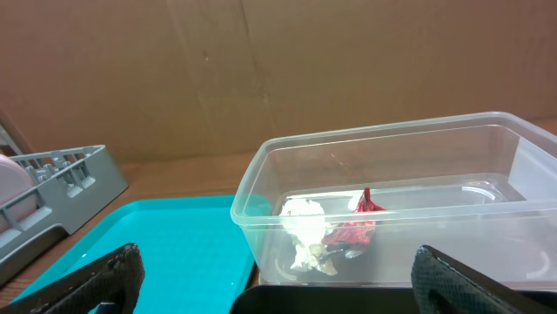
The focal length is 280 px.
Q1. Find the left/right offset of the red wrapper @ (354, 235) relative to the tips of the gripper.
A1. 2.7 in right

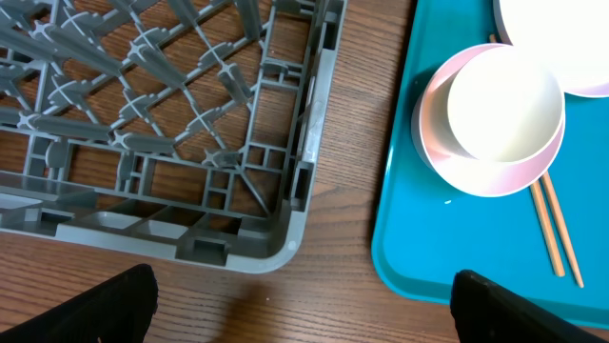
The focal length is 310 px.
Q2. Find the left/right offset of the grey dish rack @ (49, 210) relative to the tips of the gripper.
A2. 6.4 in left

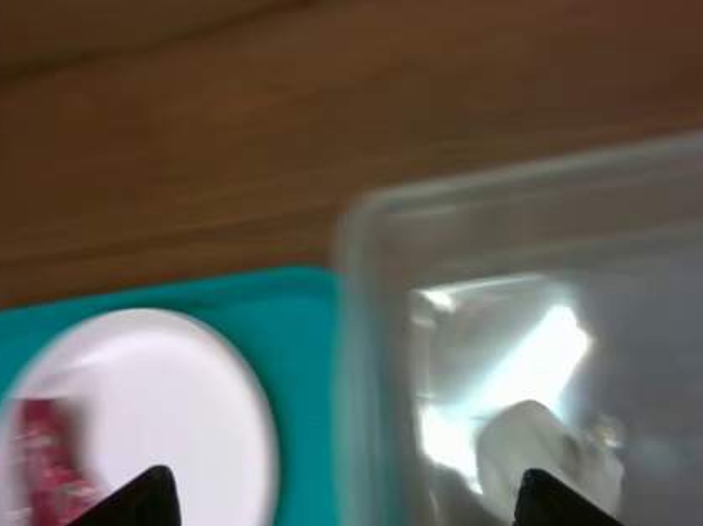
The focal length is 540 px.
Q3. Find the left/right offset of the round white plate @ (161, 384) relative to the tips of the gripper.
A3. 4.3 in left

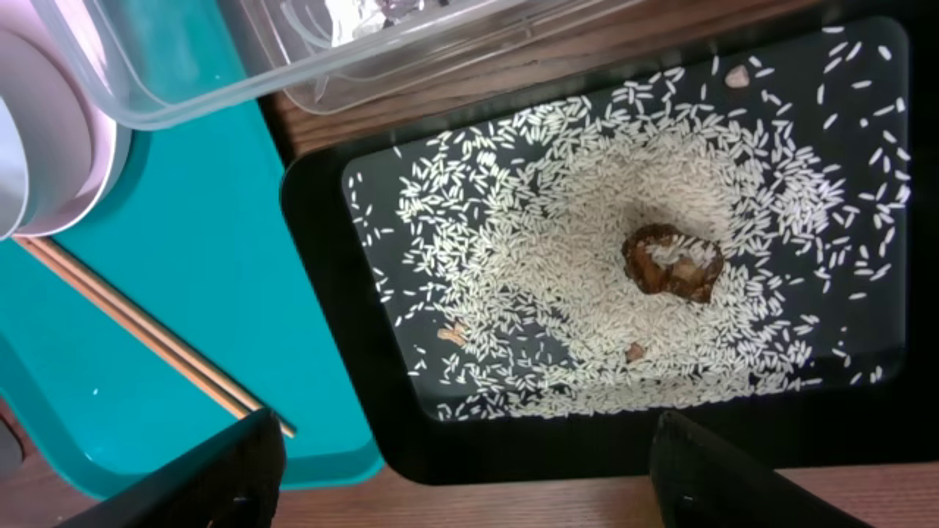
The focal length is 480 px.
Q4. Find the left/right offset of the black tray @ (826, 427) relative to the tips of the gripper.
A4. 6.8 in right

